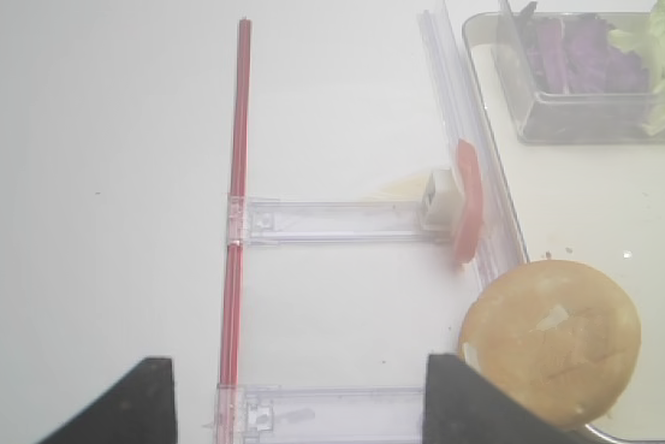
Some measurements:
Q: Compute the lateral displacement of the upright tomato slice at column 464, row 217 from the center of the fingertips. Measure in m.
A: Right: 0.101 meters
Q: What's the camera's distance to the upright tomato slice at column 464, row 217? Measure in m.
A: 0.350 meters
